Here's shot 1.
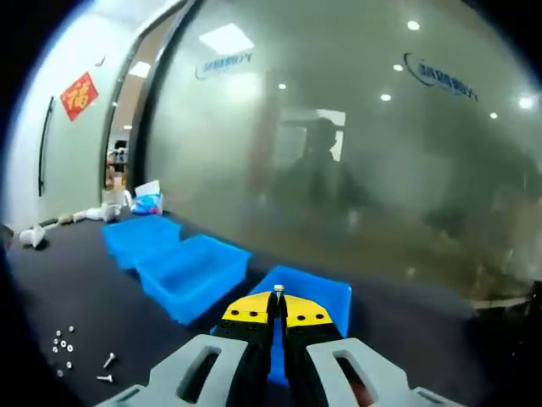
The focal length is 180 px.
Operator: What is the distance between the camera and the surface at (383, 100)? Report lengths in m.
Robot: 0.287 meters
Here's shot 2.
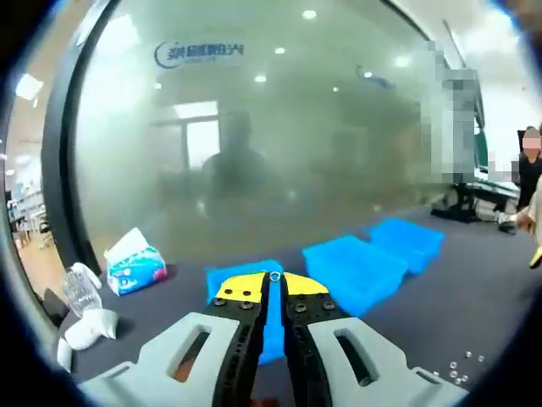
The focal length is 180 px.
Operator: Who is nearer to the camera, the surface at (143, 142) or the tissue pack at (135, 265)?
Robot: the tissue pack at (135, 265)
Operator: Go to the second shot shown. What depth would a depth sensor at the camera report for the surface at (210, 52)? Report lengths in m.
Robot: 0.319 meters
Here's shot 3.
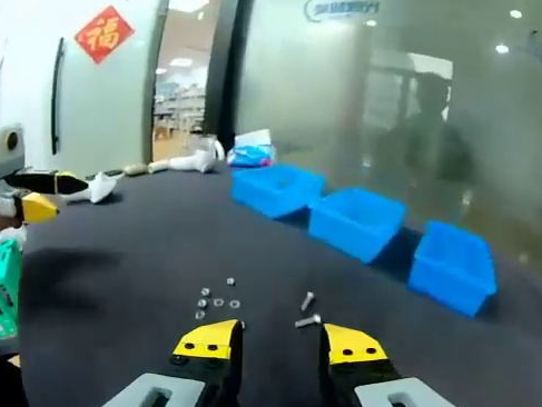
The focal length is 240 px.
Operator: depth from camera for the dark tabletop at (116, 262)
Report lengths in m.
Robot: 0.242 meters
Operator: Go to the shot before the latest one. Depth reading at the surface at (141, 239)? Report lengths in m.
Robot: 0.286 meters
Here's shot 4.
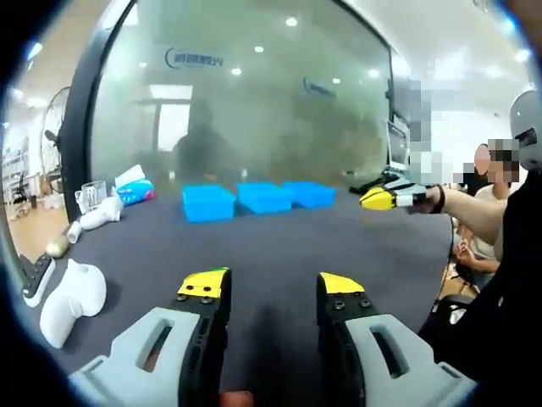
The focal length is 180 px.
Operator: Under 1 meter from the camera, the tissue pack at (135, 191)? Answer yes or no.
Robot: yes
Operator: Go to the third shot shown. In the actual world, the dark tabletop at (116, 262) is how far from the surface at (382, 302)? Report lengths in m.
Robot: 0.321 meters
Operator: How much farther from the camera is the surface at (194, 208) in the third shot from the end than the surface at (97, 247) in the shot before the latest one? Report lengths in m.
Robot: 0.119 meters
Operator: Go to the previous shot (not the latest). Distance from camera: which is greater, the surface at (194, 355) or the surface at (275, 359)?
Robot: the surface at (275, 359)
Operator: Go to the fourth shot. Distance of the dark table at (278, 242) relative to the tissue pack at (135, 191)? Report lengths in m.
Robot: 0.459 meters
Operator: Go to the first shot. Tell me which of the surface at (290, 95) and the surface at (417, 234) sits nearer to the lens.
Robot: the surface at (417, 234)
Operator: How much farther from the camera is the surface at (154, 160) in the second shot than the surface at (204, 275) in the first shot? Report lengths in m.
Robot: 0.045 meters
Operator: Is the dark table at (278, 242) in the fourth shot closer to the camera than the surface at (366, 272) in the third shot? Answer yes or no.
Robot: no
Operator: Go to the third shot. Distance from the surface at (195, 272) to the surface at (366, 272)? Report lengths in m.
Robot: 0.214 meters
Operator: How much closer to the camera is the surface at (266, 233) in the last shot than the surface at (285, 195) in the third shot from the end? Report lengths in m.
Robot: 0.090 meters
